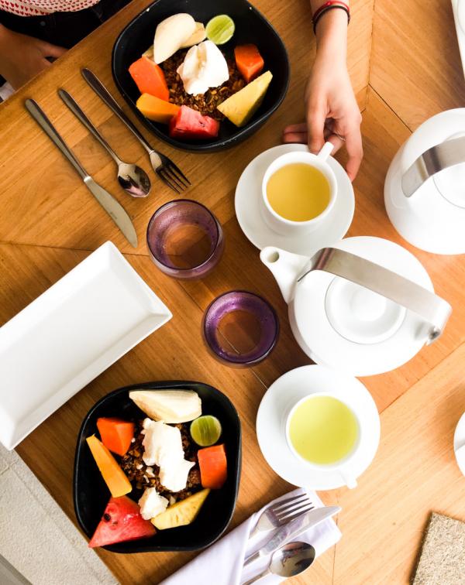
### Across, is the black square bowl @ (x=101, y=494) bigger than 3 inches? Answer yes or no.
yes

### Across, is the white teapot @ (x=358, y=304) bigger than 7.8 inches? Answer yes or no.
no

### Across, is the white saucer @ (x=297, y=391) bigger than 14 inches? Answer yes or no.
no

